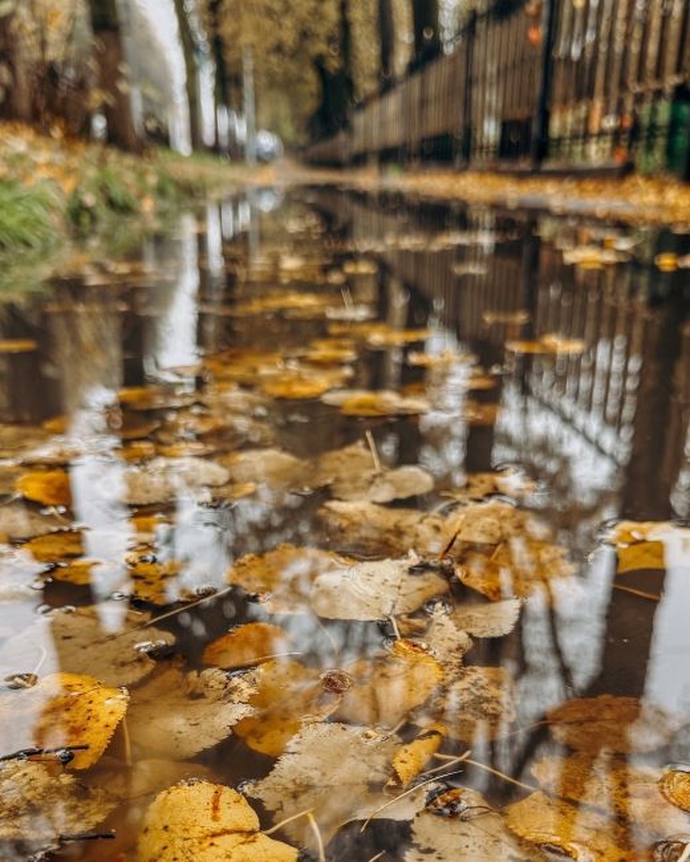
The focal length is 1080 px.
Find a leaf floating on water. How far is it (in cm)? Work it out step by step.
Location: (206, 828)
Edges: (143, 820), (296, 850)
Apparent size = √((296 − 143)² + (850 − 820)²) = 156 px
Actual size ≈ 5.6 cm
Depth = focal length × actual size / apparent size = 1080 × 5.6 / 156 = 38.8 cm
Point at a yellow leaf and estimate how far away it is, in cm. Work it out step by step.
Location: (47, 487)
Edges: (17, 483), (70, 491)
Apparent size = √((70 − 17)² + (491 − 483)²) = 54 px
Actual size ≈ 3.4 cm
Depth = focal length × actual size / apparent size = 1080 × 3.4 / 54 = 68.0 cm
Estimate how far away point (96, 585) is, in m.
0.547
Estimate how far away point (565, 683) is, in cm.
45.7
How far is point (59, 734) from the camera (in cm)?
43.4
